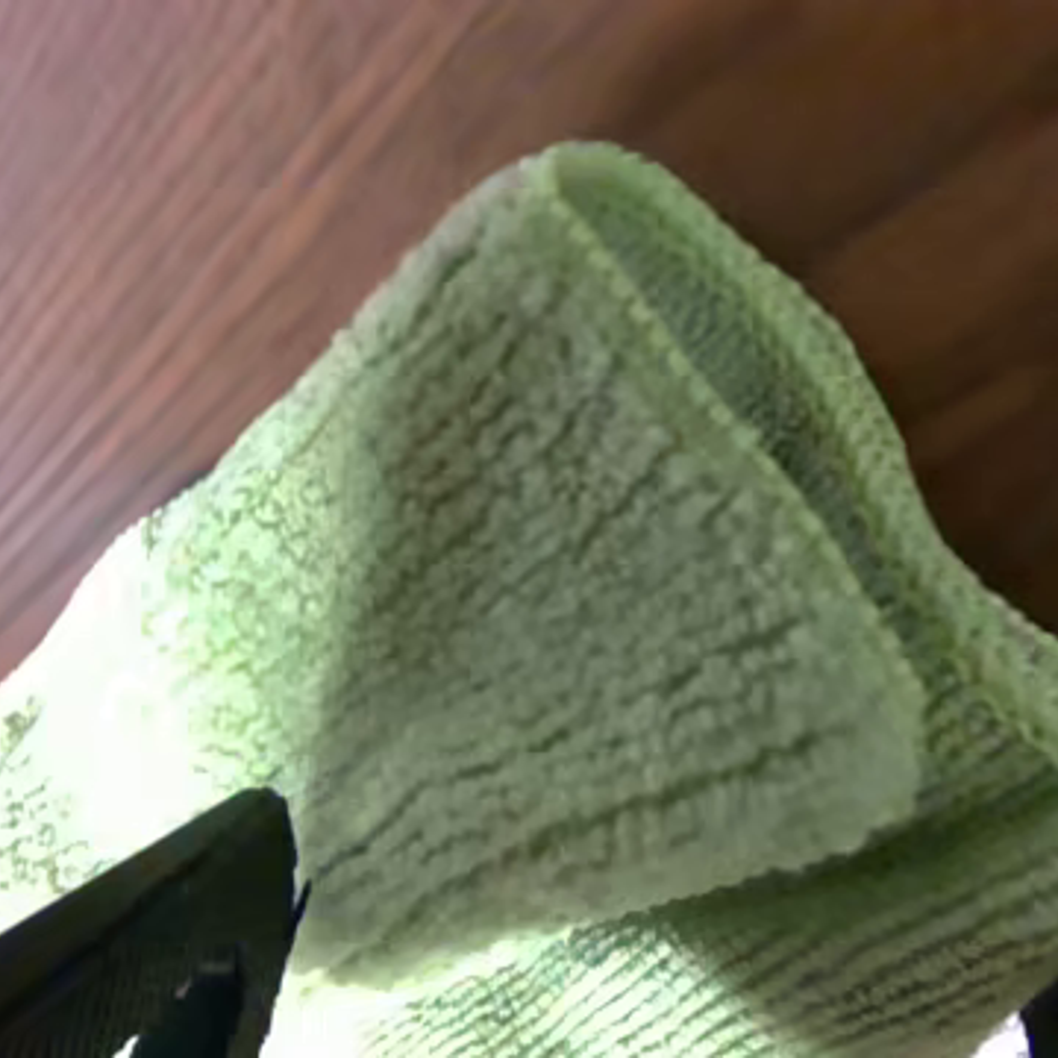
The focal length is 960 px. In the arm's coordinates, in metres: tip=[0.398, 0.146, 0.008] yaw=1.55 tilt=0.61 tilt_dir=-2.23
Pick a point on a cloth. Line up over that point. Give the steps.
Cloth: at (733, 806)
Where the gripper would land: (649, 873)
Offset right in the picture ≈ 0.009 m
Offset up in the picture ≈ 0.008 m
Picture right, in the arm's axes = (cos(yaw), sin(yaw)) = (cos(1.55), sin(1.55)) = (0.021, 1.000)
Picture up, in the arm's axes = (-sin(yaw), cos(yaw)) = (-1.000, 0.021)
Move = offset right × picture right + offset up × picture up = 0.009 × (0.021, 1.000) + 0.008 × (-1.000, 0.021) = (-0.008, 0.009) m
New position = tip + move = (0.398, 0.146) + (-0.008, 0.009) = (0.390, 0.155) m
Distance to move = √((-0.008)² + 0.009²) = 0.012 m
Lined up before the move (within 0.02 m)? 0.012 < 0.02, so yes
